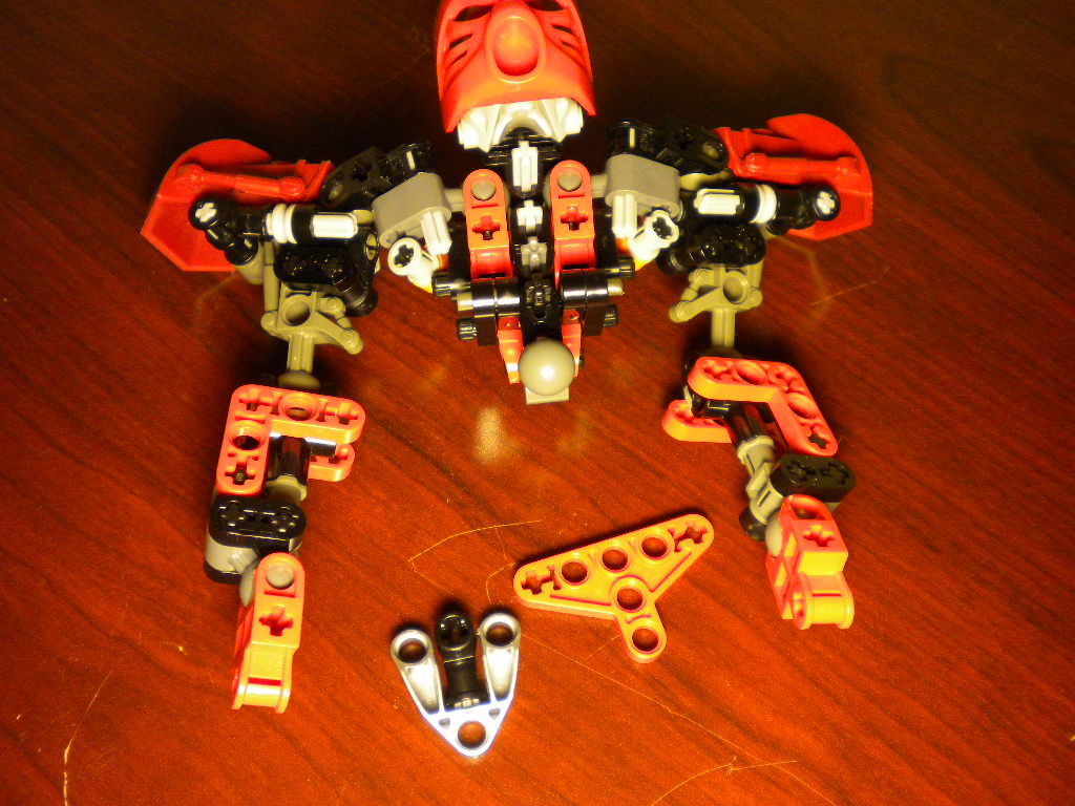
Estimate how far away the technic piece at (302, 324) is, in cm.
20.7
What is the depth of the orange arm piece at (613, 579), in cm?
20.1
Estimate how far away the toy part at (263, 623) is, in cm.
19.0
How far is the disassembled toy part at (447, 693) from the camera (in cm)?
19.2
